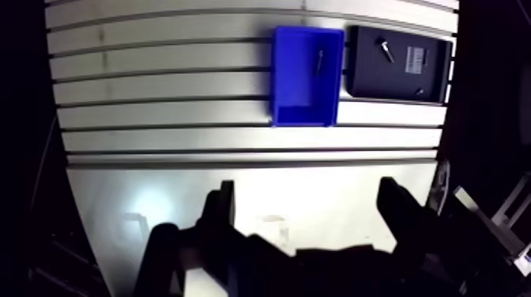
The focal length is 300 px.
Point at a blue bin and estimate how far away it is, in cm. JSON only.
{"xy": [294, 88], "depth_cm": 51.3}
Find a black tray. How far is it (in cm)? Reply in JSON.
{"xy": [399, 79], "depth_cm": 51.0}
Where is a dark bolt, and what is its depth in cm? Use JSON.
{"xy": [318, 60], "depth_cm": 48.9}
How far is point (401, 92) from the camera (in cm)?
52.0
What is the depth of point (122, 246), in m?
0.63
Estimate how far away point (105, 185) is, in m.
0.56
